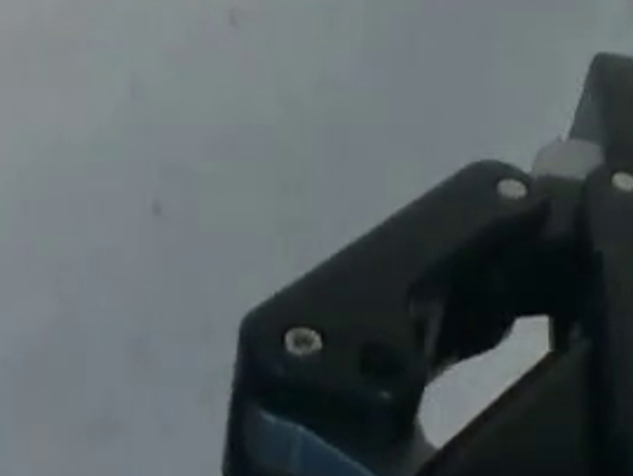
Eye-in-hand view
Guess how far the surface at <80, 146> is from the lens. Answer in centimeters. 44.6
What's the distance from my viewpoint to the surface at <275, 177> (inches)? 17.6
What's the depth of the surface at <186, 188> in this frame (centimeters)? 45.2
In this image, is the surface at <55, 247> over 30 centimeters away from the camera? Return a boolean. true
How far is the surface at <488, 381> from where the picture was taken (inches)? 19.1
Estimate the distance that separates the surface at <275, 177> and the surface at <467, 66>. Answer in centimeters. 7.0
